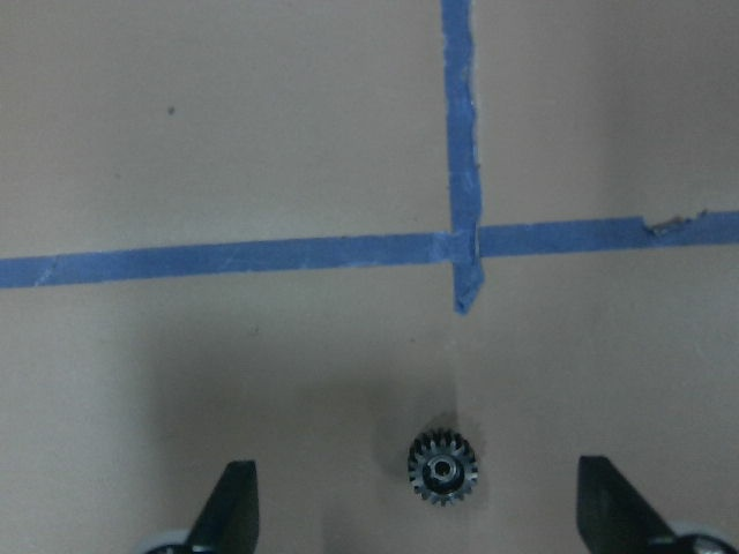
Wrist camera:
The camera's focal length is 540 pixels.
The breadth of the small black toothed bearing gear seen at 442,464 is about 21 mm.
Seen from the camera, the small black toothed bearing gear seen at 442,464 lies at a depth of 173 mm.
